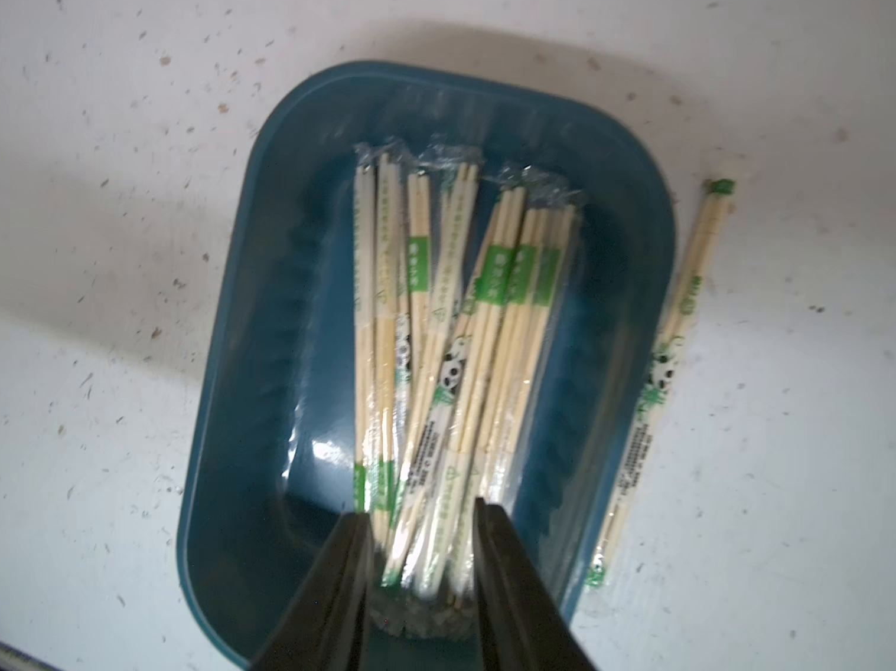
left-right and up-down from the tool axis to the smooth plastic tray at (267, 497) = Left by 8.5 centimeters, then down by 10.2 centimeters.
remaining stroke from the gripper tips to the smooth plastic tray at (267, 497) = 9.5 centimeters.
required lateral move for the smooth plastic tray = Left.
